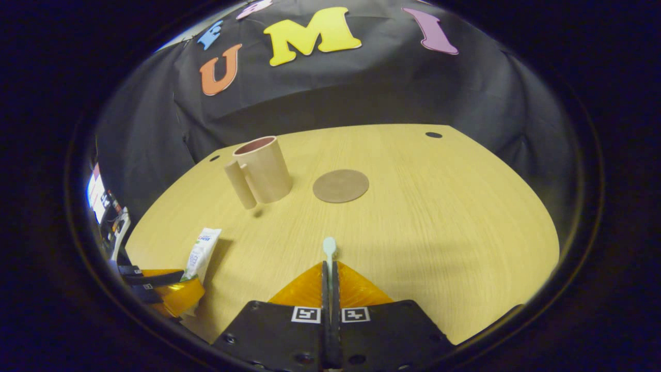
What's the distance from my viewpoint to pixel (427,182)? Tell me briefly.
Pixel (427,182) is at a depth of 23.5 cm.

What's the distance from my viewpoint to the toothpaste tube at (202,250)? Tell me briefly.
The toothpaste tube at (202,250) is at a depth of 14.0 cm.

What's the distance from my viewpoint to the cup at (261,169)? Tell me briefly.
The cup at (261,169) is at a depth of 20.7 cm.

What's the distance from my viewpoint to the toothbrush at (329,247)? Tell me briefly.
The toothbrush at (329,247) is at a depth of 14.9 cm.

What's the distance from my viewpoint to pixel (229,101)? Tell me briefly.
Pixel (229,101) is at a depth of 52.5 cm.

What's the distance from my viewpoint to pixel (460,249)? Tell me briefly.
Pixel (460,249) is at a depth of 12.8 cm.

